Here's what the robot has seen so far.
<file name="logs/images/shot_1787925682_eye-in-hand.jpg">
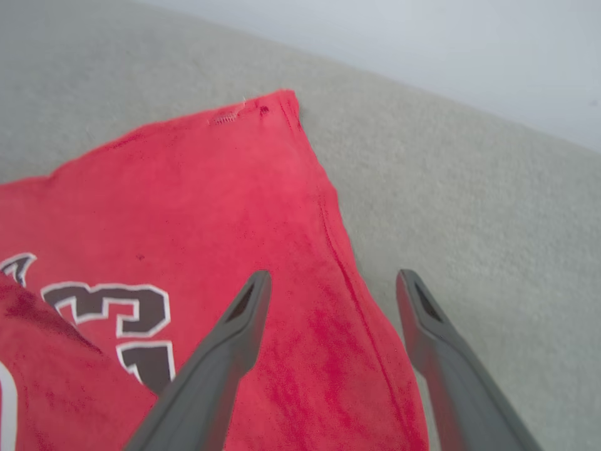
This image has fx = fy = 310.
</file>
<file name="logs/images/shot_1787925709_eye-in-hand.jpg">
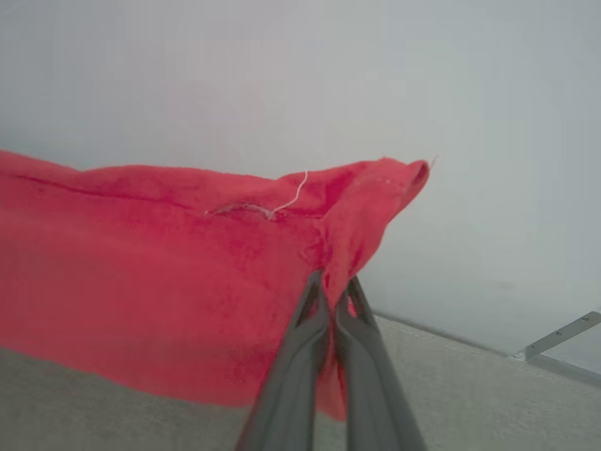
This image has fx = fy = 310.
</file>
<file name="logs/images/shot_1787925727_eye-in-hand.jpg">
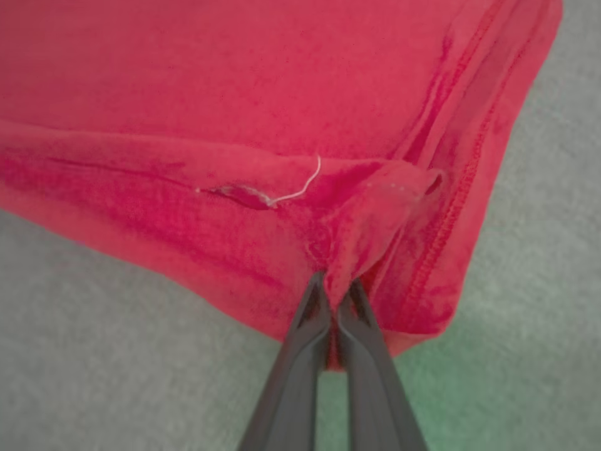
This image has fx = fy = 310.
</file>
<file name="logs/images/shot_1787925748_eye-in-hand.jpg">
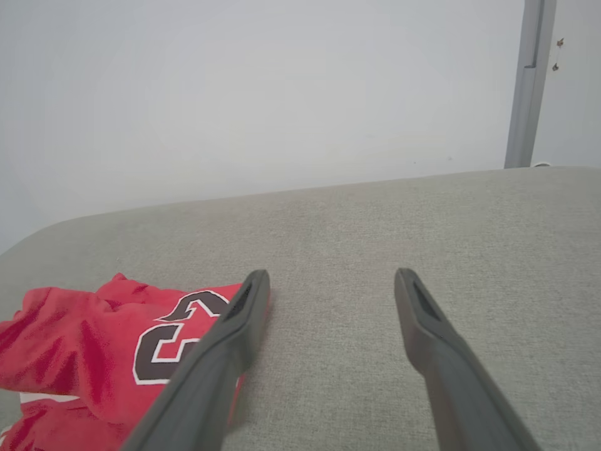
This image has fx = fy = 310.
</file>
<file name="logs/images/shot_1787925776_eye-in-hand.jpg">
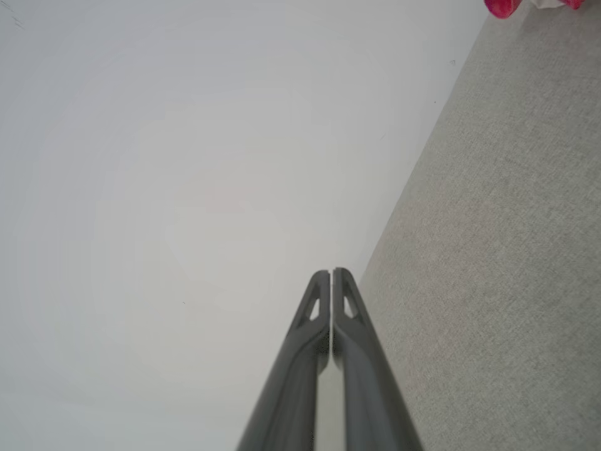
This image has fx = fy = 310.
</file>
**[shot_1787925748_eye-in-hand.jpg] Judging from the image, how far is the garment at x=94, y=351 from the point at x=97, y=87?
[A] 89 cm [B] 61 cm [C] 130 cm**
B

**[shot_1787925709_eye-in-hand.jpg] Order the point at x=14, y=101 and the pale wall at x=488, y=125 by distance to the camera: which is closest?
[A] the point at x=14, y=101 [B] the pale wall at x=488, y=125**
B

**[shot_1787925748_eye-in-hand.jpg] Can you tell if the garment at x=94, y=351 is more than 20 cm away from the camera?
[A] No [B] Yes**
B

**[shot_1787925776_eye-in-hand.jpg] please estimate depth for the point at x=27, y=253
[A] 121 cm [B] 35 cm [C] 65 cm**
C

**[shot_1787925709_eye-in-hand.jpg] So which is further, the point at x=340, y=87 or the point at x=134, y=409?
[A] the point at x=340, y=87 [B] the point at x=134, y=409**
A

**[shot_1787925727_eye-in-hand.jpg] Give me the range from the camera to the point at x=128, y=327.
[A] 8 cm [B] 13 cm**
B

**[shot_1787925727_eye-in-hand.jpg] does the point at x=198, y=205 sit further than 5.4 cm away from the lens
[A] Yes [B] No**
A

